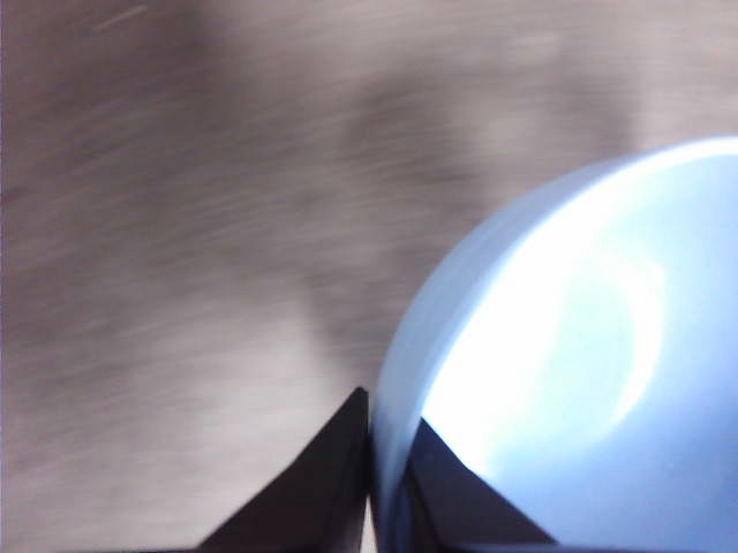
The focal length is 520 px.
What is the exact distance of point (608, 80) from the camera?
18.2 centimetres

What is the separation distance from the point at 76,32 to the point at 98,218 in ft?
0.14

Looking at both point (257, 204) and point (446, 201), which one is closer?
point (257, 204)

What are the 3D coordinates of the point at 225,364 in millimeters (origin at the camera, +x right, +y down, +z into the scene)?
(-43, 25, 148)

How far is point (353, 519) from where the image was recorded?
0.09 meters

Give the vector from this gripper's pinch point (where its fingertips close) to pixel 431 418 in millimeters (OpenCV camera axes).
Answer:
(15, 12, 29)

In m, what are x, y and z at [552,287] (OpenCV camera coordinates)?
(0.055, 0.003, 0.165)

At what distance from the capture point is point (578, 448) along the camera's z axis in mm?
169

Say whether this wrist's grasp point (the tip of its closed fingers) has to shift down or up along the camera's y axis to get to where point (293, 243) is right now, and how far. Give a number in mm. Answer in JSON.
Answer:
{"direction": "up", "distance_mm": 39}

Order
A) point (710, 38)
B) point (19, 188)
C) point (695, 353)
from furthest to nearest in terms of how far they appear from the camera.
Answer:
point (710, 38) → point (695, 353) → point (19, 188)

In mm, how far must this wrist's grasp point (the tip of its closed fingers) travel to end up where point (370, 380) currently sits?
44

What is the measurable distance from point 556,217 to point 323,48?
0.09 m

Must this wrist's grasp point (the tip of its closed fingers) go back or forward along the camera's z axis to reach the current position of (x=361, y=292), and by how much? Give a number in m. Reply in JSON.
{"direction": "forward", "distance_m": 0.037}

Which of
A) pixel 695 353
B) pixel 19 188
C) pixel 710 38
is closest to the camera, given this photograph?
pixel 19 188

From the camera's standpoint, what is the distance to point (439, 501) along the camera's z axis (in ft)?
0.25

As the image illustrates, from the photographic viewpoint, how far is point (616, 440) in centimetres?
16.9

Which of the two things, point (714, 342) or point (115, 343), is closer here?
point (115, 343)

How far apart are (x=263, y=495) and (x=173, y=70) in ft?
0.34

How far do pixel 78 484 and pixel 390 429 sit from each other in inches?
3.80

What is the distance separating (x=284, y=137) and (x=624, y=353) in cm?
12.6

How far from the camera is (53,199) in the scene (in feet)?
0.41

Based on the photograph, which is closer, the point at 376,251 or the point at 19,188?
the point at 19,188

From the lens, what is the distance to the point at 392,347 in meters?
0.11

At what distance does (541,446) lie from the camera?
169mm

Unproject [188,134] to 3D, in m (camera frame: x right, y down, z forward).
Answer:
(-0.048, -0.036, 0.133)

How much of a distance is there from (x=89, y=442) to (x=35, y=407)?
0.02 meters

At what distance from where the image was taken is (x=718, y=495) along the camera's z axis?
0.495 ft
